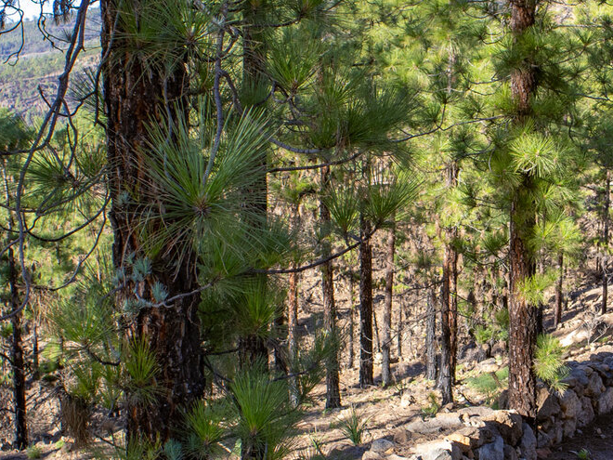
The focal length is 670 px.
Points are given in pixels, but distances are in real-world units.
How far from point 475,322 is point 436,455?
37.0 feet

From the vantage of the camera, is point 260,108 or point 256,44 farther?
point 260,108

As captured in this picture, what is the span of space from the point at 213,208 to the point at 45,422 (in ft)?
119

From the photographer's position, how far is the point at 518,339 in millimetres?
7184

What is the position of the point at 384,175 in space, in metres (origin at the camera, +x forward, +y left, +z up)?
(2.66, -0.32, 0.22)

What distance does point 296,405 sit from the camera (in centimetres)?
275

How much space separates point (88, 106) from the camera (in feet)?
9.52

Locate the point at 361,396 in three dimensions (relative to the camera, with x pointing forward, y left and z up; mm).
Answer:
(15035, -1272, -3736)

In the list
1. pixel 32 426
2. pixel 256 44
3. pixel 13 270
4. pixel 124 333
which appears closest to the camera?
pixel 256 44

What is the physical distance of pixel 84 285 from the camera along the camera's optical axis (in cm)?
271

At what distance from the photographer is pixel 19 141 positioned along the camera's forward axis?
2.75 meters

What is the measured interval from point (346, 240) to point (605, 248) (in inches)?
752

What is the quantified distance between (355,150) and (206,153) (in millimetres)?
503

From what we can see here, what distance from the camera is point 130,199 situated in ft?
8.36

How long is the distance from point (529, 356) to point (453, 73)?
507 centimetres

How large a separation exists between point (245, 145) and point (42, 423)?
118ft

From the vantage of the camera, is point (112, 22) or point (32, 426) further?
point (32, 426)

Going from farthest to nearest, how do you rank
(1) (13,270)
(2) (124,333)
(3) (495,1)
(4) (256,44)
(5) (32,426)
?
(5) (32,426) > (1) (13,270) > (3) (495,1) > (2) (124,333) > (4) (256,44)

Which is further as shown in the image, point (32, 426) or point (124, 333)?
point (32, 426)

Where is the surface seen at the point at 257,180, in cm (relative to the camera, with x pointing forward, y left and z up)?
(226, 15, 16)

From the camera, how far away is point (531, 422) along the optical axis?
285 inches

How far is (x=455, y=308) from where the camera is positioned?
43.5 ft

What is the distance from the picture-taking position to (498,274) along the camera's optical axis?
14.4 m
